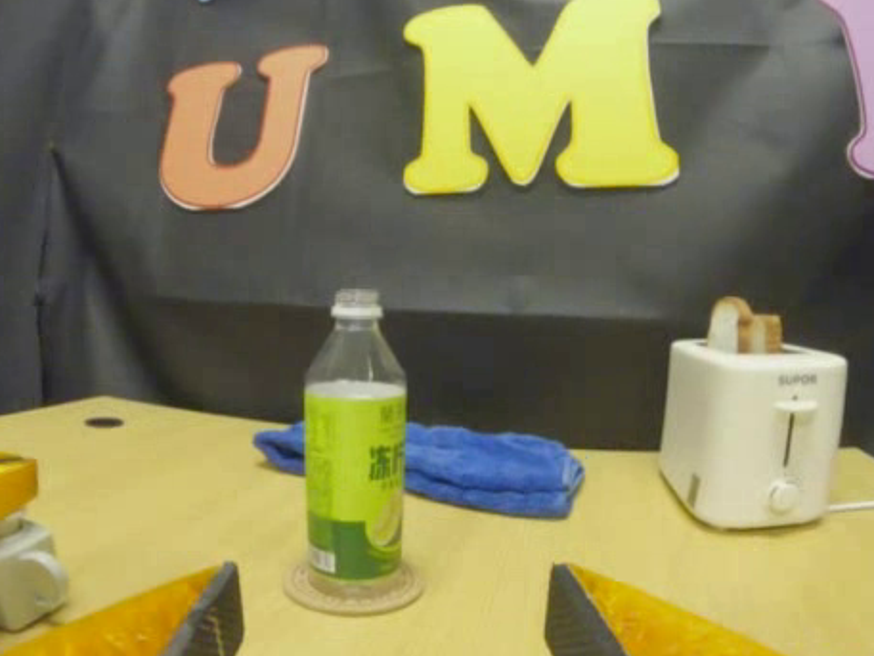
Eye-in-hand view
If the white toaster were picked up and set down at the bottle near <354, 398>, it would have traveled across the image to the left.
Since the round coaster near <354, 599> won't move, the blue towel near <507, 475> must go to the left in the image to meet it.
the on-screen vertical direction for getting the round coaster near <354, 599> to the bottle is up
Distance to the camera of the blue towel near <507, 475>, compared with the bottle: farther.
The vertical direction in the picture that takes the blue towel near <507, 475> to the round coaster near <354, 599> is down.
